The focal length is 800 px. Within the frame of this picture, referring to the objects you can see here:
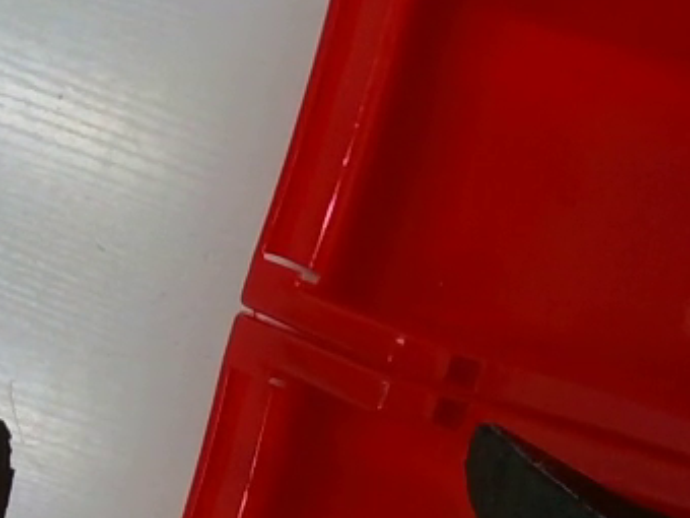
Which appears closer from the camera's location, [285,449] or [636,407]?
[636,407]

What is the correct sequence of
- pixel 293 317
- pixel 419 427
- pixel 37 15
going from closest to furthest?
pixel 419 427 < pixel 293 317 < pixel 37 15

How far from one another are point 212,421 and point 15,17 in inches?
5.66

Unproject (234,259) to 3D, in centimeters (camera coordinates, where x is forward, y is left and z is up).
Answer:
(25.6, 3.6, 0.0)

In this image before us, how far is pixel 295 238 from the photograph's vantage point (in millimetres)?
219

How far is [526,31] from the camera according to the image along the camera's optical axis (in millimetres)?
257

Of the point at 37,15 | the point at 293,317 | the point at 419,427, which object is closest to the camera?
the point at 419,427

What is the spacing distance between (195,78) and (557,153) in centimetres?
11.5

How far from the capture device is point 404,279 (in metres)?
0.26

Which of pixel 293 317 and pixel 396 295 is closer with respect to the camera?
pixel 293 317

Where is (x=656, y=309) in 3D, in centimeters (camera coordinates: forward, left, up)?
(26.0, -9.7, -1.7)

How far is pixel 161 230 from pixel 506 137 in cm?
11.2

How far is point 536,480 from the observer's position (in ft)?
0.37

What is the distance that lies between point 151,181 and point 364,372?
0.11 meters

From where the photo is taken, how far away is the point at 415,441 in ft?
0.84

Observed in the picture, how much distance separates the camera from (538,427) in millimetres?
182

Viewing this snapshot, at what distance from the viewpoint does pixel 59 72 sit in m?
0.25

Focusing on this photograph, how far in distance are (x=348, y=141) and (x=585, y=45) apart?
3.54 inches

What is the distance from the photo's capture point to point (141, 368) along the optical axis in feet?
0.84

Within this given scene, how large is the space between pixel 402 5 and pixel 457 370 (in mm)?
97

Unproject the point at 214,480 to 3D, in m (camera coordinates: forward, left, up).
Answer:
(0.219, 0.037, -0.063)

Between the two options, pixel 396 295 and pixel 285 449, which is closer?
pixel 285 449

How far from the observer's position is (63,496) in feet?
0.83
